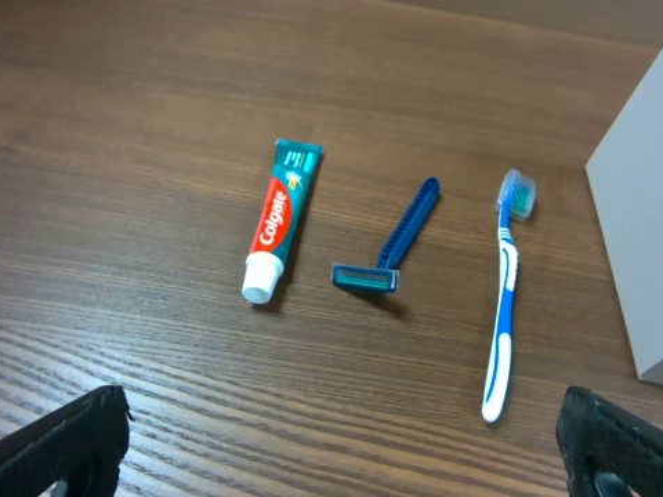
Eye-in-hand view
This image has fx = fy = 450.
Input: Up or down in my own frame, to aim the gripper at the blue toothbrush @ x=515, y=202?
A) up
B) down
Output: B
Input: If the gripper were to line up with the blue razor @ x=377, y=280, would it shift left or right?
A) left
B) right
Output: B
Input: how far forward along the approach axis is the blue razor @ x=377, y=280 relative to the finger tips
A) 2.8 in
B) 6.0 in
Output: B
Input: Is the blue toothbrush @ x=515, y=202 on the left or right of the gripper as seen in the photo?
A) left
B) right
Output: B
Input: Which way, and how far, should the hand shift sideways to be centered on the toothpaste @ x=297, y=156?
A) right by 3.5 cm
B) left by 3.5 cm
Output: B
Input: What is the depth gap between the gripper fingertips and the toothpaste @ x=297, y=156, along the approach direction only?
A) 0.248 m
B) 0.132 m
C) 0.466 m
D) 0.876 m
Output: A
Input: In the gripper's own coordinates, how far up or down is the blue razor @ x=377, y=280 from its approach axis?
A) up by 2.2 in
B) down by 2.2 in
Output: B
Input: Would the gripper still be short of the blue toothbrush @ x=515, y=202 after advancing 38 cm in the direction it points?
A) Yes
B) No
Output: B
